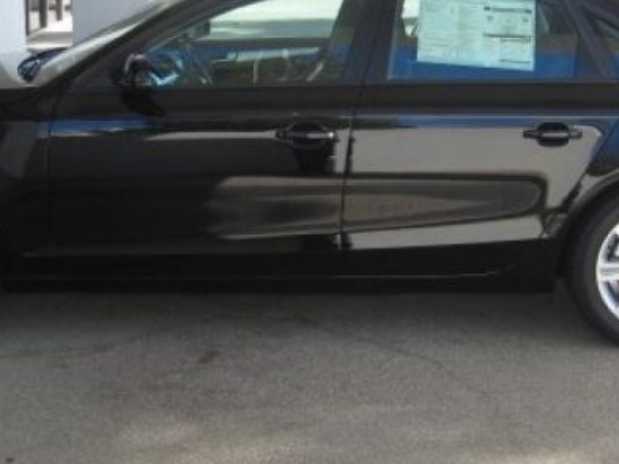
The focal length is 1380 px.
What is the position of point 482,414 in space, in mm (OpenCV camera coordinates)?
(620, 653, 4997)

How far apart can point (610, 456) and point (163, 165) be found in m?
2.04

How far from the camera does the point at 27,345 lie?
5658mm

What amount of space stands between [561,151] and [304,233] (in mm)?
1066

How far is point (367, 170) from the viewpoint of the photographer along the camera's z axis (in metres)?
5.47

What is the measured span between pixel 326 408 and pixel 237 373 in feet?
1.60

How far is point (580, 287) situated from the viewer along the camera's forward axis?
219 inches

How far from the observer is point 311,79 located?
5.55 m

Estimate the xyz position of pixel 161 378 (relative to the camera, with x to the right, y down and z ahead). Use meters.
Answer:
(-0.57, 0.56, 5.32)

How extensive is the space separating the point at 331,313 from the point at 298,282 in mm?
583

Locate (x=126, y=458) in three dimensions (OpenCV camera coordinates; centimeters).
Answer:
(-60, 74, 458)

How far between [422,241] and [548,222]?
51 cm

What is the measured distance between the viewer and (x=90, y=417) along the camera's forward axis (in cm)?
492

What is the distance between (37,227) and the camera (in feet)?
18.0

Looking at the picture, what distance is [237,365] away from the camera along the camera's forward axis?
5.47m

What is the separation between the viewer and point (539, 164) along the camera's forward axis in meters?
5.47

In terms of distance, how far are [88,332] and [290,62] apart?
142cm

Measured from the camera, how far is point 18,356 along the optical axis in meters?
5.53
